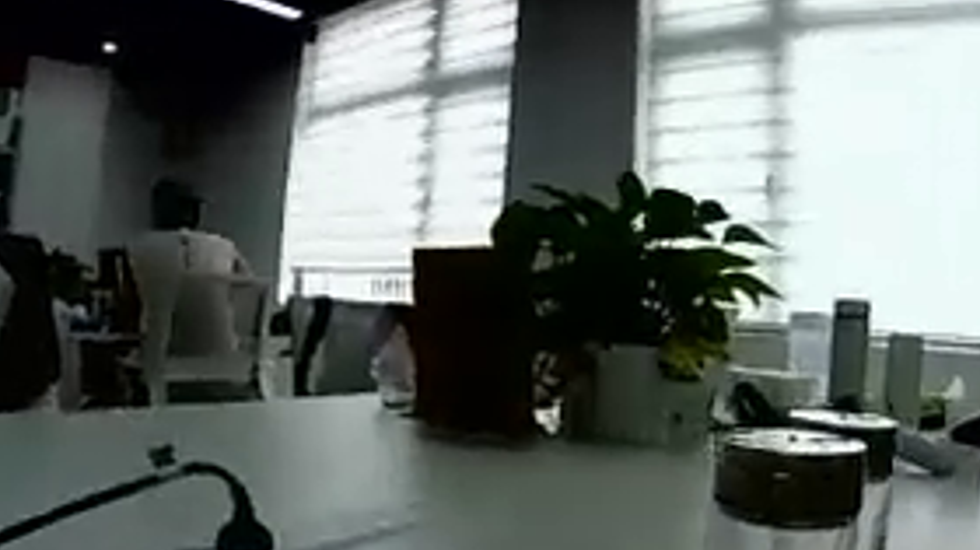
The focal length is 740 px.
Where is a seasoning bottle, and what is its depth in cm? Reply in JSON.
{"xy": [785, 485], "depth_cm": 22.4}
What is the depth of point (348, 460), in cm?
73.8
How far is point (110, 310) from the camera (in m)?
2.800
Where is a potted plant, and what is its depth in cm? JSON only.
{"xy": [635, 278], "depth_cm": 97.0}
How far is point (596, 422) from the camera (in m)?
0.971
